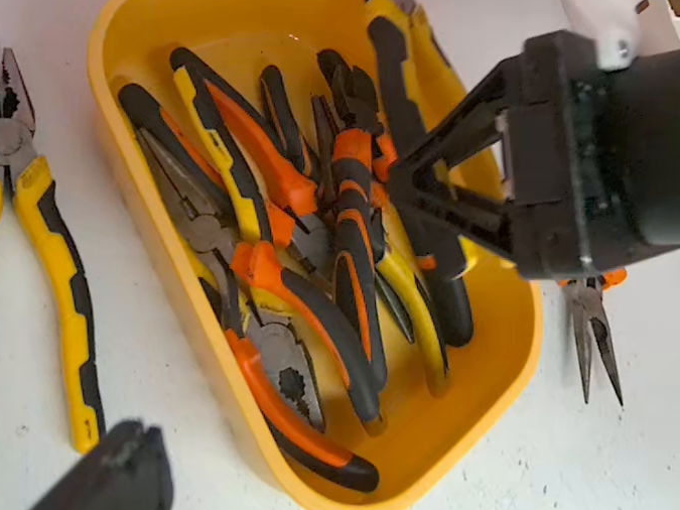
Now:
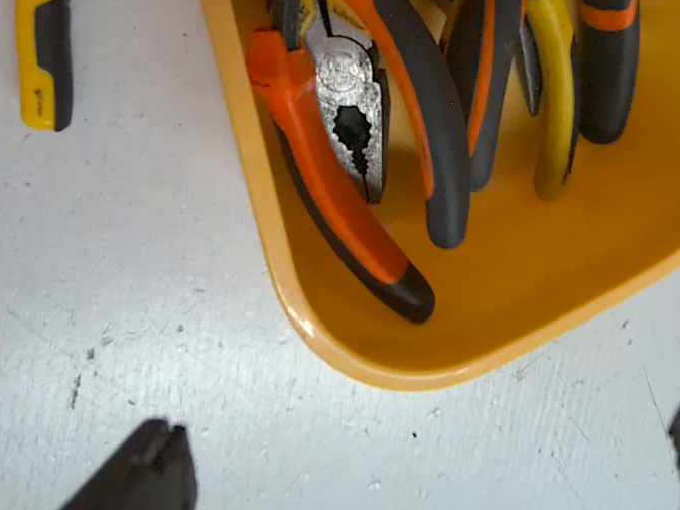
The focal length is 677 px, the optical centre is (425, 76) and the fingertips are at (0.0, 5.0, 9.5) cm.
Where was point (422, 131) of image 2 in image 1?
[337, 357]
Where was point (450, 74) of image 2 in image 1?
[341, 312]
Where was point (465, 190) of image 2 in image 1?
[374, 387]
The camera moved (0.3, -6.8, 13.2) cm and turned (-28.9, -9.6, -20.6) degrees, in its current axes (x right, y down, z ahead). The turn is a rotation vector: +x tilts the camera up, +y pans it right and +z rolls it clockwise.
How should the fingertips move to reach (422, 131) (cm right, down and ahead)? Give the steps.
Match in image 1: (337, 357)
Lens distortion: small, but non-square pixels can throw off triangulation
Depth: about 17.5 cm
Right of the camera = (x - centre x) * depth / focal length = (422 - 425) * 17.5 / 677 = -0.1 cm
Down from the camera = (y - centre y) * depth / focal length = (131 - 76) * 17.5 / 677 = 1.4 cm
From the fingertips = (right, down, depth) - fingertips = (-0.1, 1.4, 17.5) - (0.0, 5.0, 9.5) = (-0.1, -3.6, 8.0) cm
Would closing now pinch that exact spot? no
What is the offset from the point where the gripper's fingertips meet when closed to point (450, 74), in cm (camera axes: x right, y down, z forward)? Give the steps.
Match in image 1: (341, 312)
Lens distortion: small, but non-square pixels can throw off triangulation
Depth: about 18.0 cm
Right of the camera = (x - centre x) * depth / focal length = (450 - 425) * 18.0 / 677 = 0.7 cm
Down from the camera = (y - centre y) * depth / focal length = (74 - 76) * 18.0 / 677 = -0.1 cm
From the fingertips = (right, down, depth) - fingertips = (0.7, -0.1, 18.0) - (0.0, 5.0, 9.5) = (0.7, -5.1, 8.5) cm
Would closing now pinch that exact spot? no
